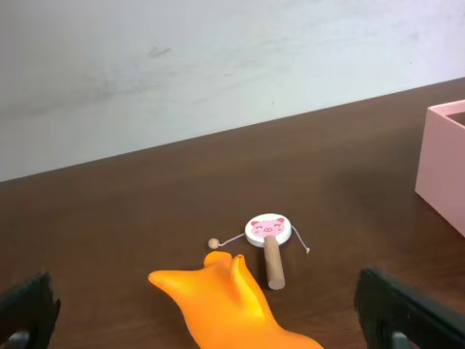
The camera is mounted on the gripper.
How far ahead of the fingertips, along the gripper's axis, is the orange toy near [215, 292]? The orange toy near [215, 292]: 9.5 cm.
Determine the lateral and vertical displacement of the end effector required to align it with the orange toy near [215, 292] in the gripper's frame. It's 0.5 cm right and 10.2 cm down.
